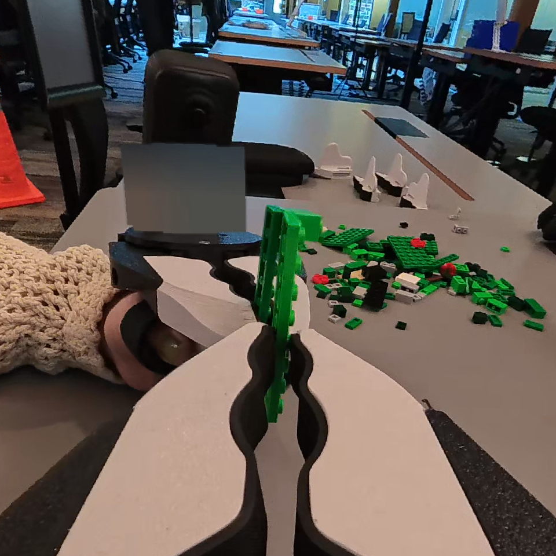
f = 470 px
Could you figure out which of point (46, 346) and point (502, 46) is farther away?
Answer: Farther: point (502, 46)
How far from the camera would you say point (320, 153) is?
Answer: It's 1.074 metres away.
How far is point (46, 178) to point (82, 17)?
Answer: Approximately 2.253 metres.
Quick one: depth of point (46, 178)?
Answer: 2.869 metres or so.
